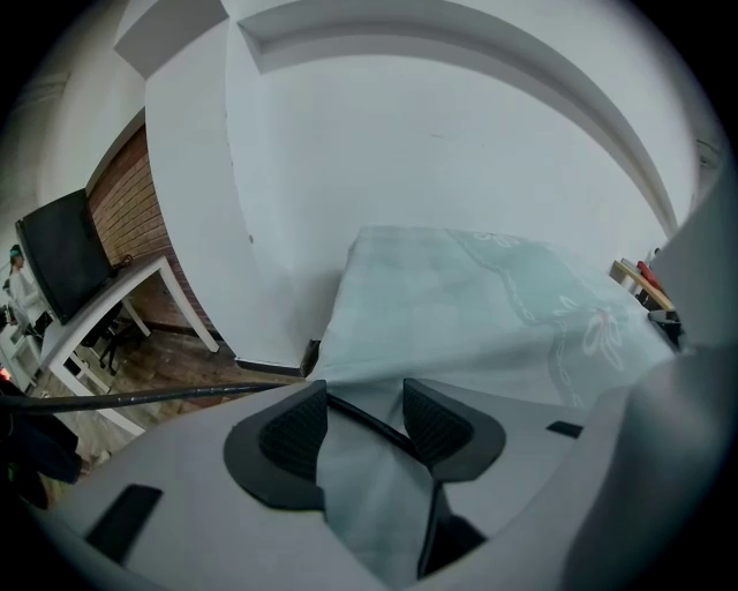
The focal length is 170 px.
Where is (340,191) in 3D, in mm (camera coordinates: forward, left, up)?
(567, 97, 377)

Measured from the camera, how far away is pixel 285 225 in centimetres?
63.3

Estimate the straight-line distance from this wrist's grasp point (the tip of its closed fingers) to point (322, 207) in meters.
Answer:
0.646

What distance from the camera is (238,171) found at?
0.358 m

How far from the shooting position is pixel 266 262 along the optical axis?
0.568 m

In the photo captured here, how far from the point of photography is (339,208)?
60.1 centimetres

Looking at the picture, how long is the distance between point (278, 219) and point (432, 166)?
0.614 metres

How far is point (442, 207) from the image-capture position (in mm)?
593

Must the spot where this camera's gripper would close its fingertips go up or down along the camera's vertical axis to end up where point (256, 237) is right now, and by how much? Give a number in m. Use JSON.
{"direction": "up", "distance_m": 0.244}

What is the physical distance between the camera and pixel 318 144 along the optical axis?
1.546ft

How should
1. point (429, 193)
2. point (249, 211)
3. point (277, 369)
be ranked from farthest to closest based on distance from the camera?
point (277, 369) > point (429, 193) > point (249, 211)

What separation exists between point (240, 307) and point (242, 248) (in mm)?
283

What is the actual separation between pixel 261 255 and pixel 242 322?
366 mm

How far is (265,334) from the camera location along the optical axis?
72.5 centimetres

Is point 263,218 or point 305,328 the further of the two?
point 305,328

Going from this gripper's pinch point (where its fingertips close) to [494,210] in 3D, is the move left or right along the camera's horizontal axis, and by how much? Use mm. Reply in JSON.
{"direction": "right", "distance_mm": 520}

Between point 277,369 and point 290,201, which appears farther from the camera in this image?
point 277,369

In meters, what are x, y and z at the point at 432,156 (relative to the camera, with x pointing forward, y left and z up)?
(0.493, -0.230, 0.490)

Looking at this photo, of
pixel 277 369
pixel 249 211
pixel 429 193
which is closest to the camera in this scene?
pixel 249 211

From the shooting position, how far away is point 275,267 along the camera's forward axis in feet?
2.042

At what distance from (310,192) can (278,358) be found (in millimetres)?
814

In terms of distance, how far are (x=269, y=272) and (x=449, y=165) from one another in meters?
0.764

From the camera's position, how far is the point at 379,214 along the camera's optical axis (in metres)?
0.613

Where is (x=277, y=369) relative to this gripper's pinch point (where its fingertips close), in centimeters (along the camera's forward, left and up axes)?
(75.8, 51.5, -36.5)

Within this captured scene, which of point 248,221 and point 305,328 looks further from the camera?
point 305,328

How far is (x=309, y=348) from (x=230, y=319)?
0.452 meters

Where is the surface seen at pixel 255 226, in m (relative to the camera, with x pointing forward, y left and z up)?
(0.483, 0.362, 0.223)
